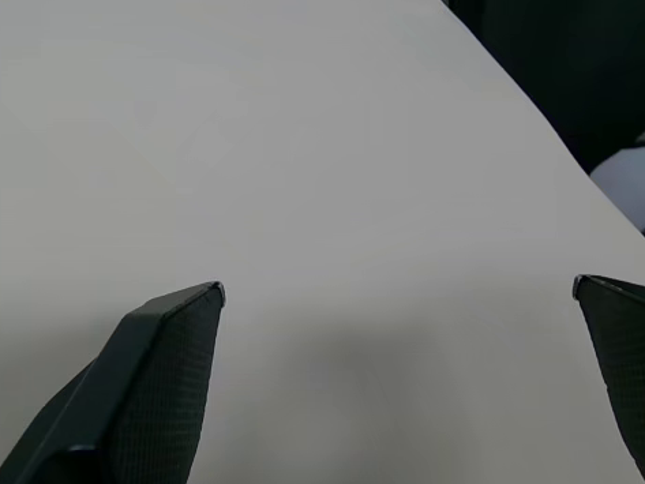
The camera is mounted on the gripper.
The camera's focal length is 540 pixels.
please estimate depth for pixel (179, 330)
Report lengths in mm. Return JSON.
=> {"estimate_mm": 81}
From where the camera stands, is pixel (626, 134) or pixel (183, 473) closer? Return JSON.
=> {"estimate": "pixel (183, 473)"}
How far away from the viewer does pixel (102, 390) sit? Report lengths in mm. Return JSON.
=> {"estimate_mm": 64}
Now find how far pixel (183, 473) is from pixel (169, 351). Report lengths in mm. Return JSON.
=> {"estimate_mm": 21}
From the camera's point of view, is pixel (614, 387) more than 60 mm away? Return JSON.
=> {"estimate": true}
